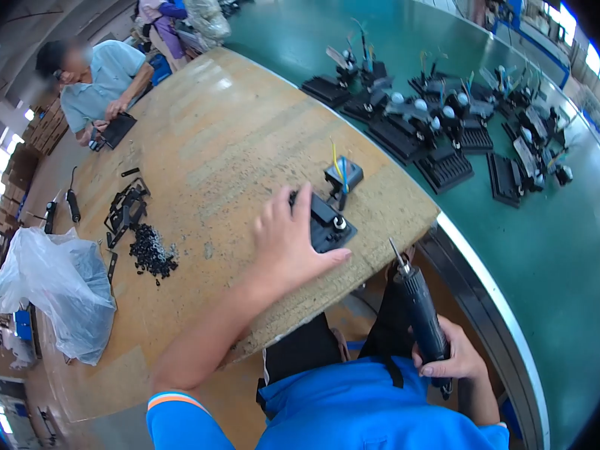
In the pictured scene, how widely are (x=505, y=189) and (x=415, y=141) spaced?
20.1 cm

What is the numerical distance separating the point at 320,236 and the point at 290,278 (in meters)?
0.074

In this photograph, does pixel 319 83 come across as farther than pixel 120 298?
Yes

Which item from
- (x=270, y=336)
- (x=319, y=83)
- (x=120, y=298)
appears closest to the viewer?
(x=270, y=336)

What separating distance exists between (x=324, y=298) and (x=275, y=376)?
0.927 ft

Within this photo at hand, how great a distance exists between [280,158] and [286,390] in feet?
1.387

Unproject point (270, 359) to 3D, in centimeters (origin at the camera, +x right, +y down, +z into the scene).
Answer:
(-6.2, 29.6, 44.1)

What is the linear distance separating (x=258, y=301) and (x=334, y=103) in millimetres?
403

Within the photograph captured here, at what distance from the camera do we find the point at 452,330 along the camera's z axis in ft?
0.719

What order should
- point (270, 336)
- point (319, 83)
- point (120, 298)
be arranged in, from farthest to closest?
point (319, 83)
point (120, 298)
point (270, 336)

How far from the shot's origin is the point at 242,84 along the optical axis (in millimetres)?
495

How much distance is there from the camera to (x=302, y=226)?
0.268m

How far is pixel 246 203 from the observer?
0.354 metres

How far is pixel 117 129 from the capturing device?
0.536 meters

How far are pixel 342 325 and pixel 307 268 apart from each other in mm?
830

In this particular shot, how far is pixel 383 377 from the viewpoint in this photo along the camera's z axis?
31.3cm

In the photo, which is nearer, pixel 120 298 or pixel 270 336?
pixel 270 336

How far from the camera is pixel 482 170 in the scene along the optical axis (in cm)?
33.5

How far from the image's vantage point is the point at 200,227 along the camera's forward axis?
1.158 feet

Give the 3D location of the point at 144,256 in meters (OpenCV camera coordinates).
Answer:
(-0.286, 0.057, 0.351)

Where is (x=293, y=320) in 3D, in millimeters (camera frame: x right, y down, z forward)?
(-8, 121, 274)

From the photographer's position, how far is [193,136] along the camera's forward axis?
455mm
